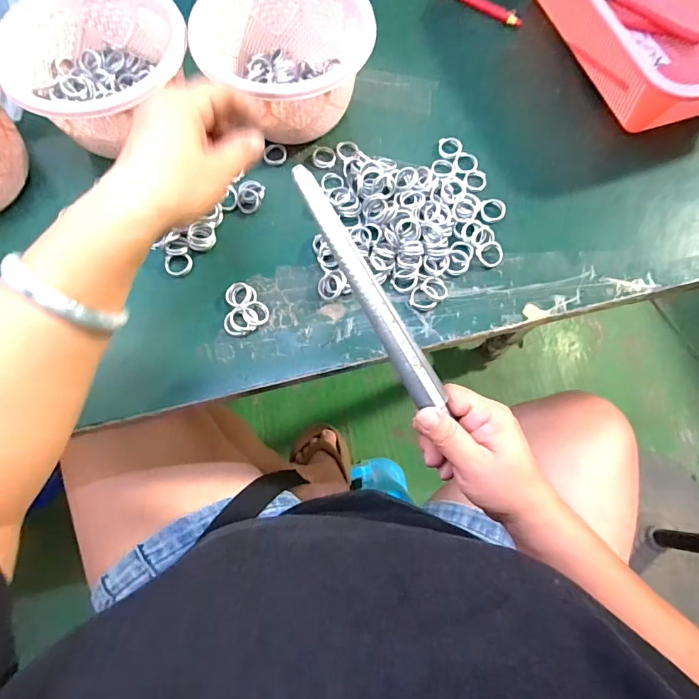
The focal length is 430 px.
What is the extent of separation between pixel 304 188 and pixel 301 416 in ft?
2.774

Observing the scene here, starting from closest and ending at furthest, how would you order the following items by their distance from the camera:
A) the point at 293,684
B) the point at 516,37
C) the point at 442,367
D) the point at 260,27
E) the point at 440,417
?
the point at 293,684, the point at 440,417, the point at 260,27, the point at 516,37, the point at 442,367

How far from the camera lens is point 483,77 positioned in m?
0.447

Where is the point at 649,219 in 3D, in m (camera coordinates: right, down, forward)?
(0.273, -0.119, 0.399)

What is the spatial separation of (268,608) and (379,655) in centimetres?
5.0

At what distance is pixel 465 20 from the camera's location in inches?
18.39

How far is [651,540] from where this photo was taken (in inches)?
37.11

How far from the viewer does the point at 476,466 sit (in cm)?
29.4

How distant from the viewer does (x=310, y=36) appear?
40.5 cm

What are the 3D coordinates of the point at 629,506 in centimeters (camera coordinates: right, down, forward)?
(30.5, 17.0, 48.4)

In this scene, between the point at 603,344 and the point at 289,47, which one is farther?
the point at 603,344

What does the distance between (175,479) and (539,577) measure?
358 millimetres

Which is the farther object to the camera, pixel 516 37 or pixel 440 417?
pixel 516 37

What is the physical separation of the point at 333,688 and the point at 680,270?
41.2 cm

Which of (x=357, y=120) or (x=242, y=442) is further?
(x=242, y=442)

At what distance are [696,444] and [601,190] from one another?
0.949 metres

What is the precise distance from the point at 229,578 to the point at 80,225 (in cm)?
19.5

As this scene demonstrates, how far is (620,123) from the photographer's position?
0.414 metres

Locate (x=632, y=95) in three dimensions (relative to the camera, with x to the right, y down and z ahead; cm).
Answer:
(25.4, -22.8, 38.9)

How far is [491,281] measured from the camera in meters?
0.375

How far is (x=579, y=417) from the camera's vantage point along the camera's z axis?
0.514m

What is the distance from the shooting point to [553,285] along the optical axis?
374mm

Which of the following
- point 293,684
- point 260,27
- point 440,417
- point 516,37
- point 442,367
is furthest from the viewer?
point 442,367
